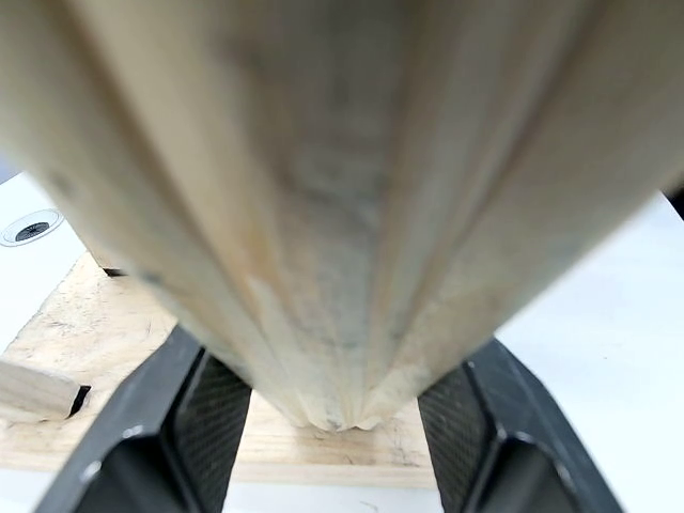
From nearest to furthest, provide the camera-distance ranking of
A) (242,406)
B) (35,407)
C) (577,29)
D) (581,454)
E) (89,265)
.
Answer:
1. (577,29)
2. (581,454)
3. (242,406)
4. (35,407)
5. (89,265)

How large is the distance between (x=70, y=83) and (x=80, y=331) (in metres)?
0.187

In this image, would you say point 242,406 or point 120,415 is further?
point 242,406

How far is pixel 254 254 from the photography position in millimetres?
46

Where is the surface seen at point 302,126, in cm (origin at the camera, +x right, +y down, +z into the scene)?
(-0.4, -1.5, 3.3)

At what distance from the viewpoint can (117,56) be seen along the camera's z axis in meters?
0.031

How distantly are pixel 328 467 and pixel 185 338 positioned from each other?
76 millimetres

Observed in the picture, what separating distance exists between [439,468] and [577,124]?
0.221 feet

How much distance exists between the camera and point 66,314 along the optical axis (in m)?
0.184

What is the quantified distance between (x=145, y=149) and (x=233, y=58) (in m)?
0.015

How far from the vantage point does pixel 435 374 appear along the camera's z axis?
0.069m

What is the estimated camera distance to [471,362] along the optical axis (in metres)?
0.062

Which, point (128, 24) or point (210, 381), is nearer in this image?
point (128, 24)

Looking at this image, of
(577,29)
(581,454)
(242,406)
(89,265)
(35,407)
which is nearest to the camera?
(577,29)

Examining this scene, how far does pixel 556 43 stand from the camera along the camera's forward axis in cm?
3.0

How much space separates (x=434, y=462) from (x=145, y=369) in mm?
63

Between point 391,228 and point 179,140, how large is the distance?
0.026 metres

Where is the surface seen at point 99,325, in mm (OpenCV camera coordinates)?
(-131, 28, 176)

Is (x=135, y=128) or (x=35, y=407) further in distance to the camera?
(x=35, y=407)

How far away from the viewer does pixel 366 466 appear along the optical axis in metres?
0.111

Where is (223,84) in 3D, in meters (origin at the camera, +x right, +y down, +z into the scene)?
(-0.012, -0.018, 0.032)

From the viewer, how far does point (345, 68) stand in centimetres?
3.0

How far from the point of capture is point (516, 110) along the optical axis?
0.109 ft
